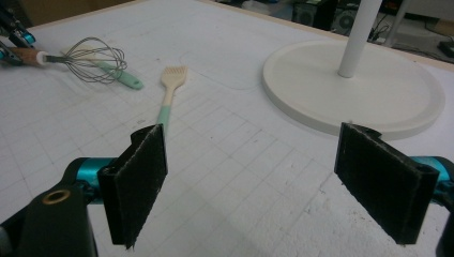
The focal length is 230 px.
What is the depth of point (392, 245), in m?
0.157
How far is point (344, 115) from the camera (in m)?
0.238
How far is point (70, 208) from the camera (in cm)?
5.4
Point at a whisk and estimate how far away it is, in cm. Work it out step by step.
Location: (96, 63)
Edges: (17, 55), (126, 62)
Size in the image = sqrt((126 - 17)^2 + (62 - 55)^2) = 109 px
Real size: about 16.1 cm
Distance from the camera = focal length * real size / size in the image = 230 * 16.1 / 109 = 34.0 cm
